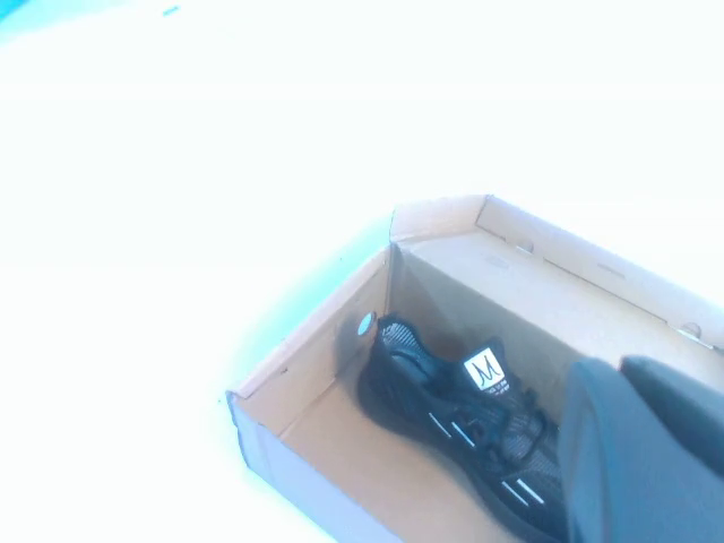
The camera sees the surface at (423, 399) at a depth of 601 millimeters.
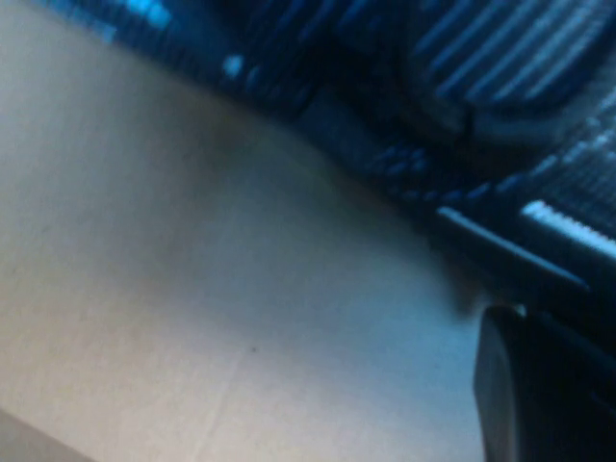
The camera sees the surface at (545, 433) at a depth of 70 millimeters.
